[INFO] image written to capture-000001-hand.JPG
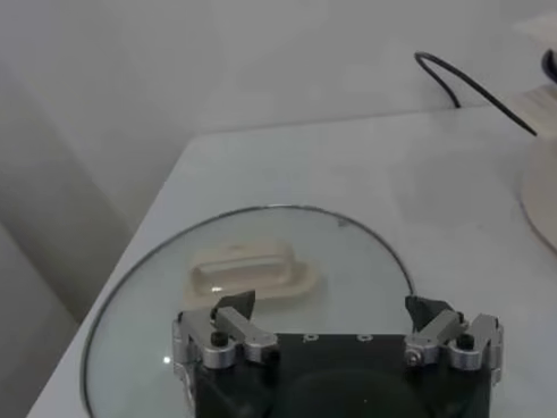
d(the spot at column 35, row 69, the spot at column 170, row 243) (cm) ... 39.3
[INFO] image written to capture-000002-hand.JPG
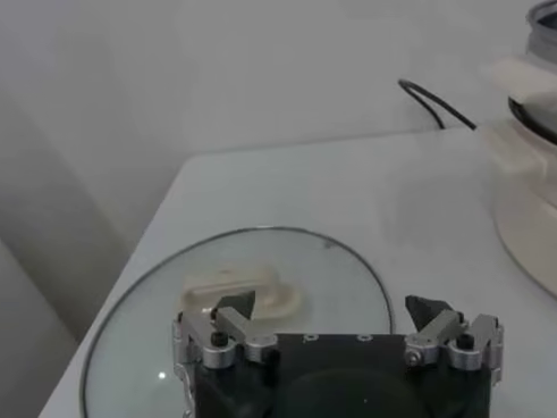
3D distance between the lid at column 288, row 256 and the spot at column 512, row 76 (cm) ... 27.1
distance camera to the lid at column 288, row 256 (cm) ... 41.8
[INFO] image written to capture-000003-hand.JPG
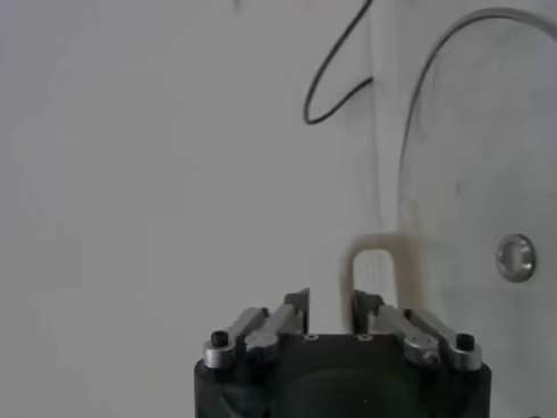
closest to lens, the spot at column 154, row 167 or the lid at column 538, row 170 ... lid at column 538, row 170
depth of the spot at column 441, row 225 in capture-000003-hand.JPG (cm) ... 33.4
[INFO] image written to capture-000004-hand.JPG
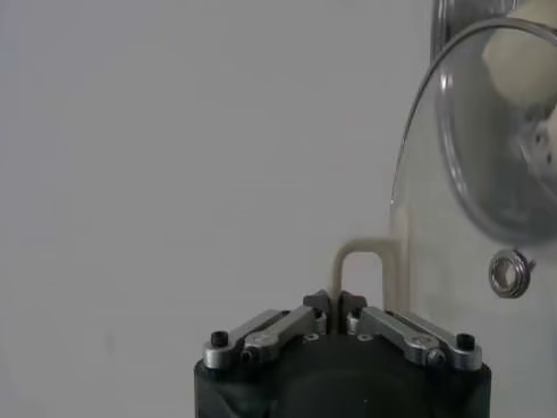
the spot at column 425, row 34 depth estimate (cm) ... 52.9
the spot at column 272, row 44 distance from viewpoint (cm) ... 53.8
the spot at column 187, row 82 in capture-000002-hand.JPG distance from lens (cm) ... 60.7
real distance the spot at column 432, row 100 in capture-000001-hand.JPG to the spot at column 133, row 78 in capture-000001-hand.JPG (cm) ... 47.9
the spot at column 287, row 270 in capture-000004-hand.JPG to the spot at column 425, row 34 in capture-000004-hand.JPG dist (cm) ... 39.8
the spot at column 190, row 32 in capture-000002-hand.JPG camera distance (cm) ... 56.5
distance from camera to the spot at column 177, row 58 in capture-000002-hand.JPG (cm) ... 58.7
